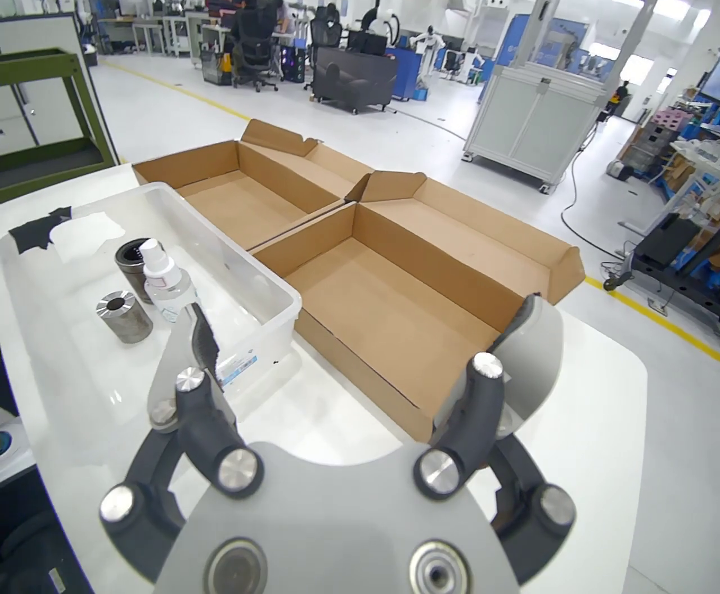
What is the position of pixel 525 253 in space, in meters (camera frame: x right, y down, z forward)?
(0.332, -0.056, 0.494)

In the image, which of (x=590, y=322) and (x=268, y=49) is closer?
(x=590, y=322)

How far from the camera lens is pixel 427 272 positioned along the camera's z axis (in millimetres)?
416

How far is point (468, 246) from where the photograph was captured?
434 millimetres

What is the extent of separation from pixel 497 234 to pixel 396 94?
4.315 metres

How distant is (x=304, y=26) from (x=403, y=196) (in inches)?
205.46

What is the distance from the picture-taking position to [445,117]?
364.9cm

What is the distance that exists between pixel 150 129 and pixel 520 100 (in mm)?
3060

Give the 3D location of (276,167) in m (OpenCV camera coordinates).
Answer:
(-0.143, -0.224, 0.521)

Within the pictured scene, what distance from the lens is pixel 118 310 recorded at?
27.8cm

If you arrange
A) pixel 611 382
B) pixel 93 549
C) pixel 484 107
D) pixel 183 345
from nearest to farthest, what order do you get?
pixel 183 345, pixel 93 549, pixel 611 382, pixel 484 107

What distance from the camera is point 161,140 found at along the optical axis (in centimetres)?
206.0

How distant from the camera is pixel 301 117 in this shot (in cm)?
285.8

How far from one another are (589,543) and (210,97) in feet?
13.436

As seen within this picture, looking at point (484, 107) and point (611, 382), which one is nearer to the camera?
point (611, 382)

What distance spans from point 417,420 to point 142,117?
10.907ft

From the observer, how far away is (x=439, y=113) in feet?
12.290

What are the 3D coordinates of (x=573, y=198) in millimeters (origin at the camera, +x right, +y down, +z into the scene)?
(2069, -781, 2354)

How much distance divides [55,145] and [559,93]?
299.8 cm

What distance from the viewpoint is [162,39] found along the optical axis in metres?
4.196

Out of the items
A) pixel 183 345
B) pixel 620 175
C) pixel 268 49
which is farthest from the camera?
pixel 268 49

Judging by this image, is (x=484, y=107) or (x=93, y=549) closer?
(x=93, y=549)

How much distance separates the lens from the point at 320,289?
1.286 ft
